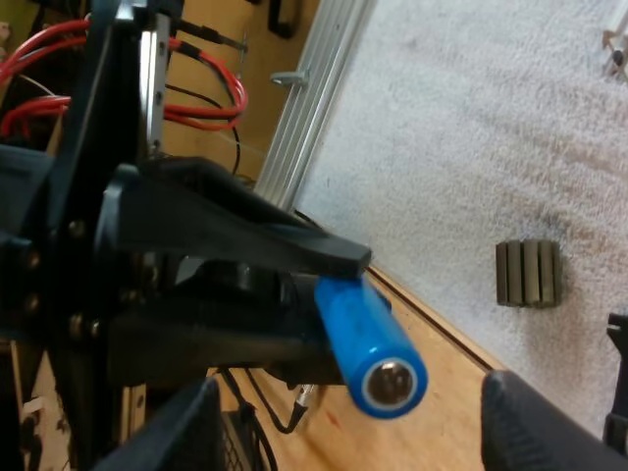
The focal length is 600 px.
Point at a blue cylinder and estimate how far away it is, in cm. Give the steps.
Position in the image: (383, 368)
Endpoints: (336, 357), (402, 329)
Apparent span = √((402 - 336)² + (357 - 329)²) = 72 px
Actual span ≈ 1.7 cm
Depth = focal length · actual span / apparent span = 600 · 1.7 / 72 = 14.2 cm
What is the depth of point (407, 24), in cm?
57.6
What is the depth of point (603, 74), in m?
0.397
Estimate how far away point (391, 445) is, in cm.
50.6
